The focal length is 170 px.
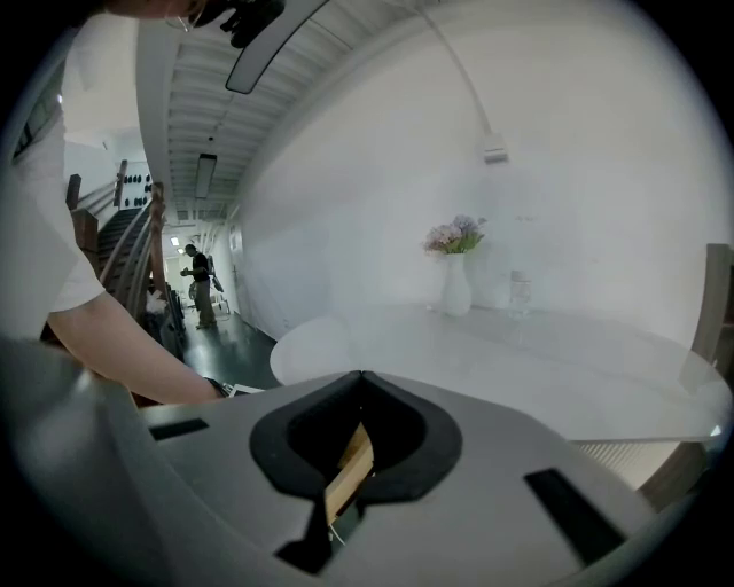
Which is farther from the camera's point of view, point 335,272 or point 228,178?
point 228,178

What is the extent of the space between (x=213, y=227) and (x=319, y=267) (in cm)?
427.7

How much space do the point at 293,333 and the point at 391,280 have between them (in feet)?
1.610

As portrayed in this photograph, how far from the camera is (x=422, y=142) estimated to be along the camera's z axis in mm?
590

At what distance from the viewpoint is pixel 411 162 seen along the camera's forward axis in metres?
0.641

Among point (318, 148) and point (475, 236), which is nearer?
point (475, 236)

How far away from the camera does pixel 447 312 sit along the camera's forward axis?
54.6 cm

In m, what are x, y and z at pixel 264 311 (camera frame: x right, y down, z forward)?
(-1.307, 0.297, 2.025)

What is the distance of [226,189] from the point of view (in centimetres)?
228.3

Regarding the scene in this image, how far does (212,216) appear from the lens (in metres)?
2.905

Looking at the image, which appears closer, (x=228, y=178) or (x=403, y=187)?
(x=403, y=187)

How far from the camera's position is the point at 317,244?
1.122 metres

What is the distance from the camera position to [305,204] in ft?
3.743

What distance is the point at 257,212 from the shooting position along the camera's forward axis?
1.750 metres

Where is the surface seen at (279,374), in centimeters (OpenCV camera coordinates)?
(-18.0, 17.8, 31.4)

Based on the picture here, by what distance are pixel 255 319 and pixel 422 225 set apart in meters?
2.696

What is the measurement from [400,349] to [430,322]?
0.181 meters

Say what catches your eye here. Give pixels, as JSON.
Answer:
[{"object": "white table", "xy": [549, 357]}]
